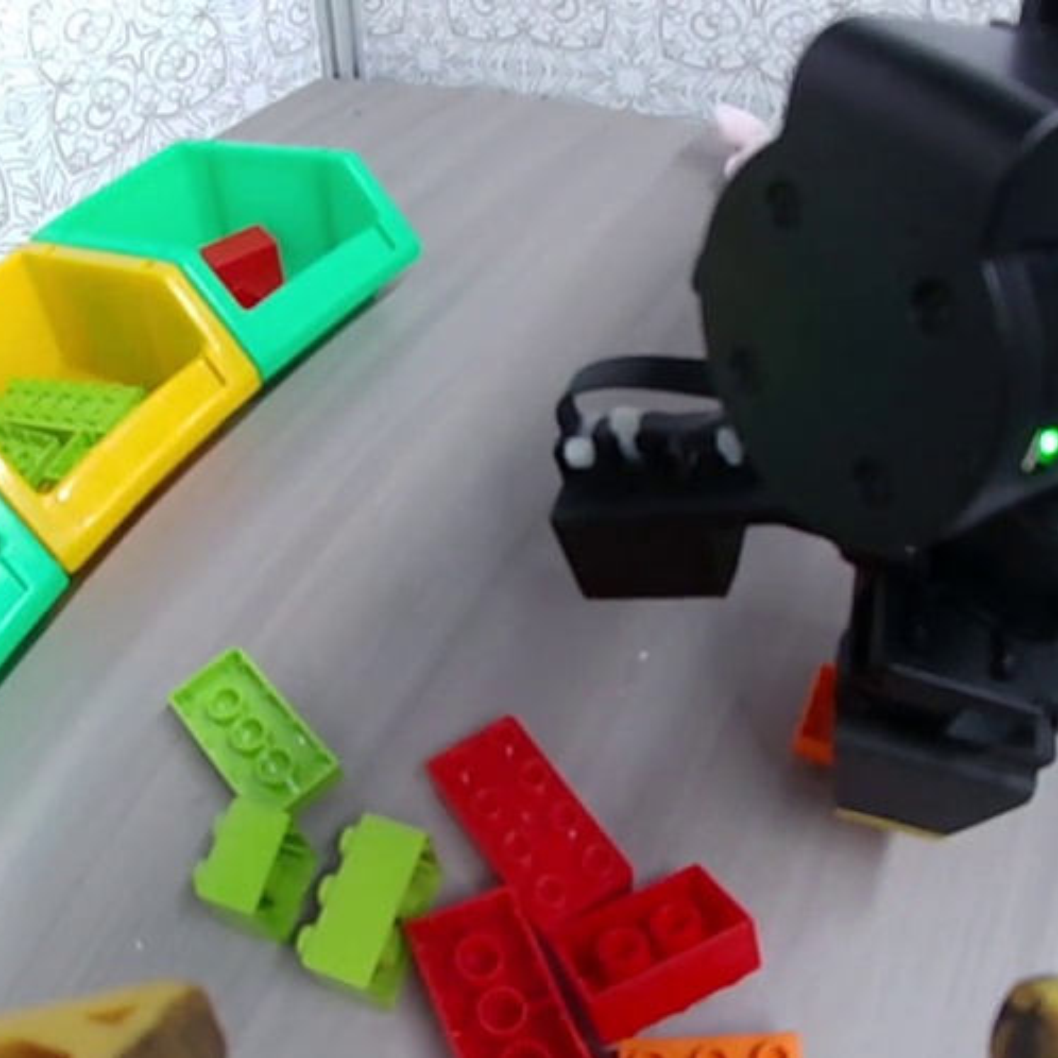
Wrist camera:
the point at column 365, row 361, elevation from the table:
0.0 cm
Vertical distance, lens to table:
25.4 cm
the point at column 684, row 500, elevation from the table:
10.1 cm
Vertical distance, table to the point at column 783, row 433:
17.0 cm
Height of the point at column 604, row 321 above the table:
0.0 cm
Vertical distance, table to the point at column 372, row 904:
3.0 cm
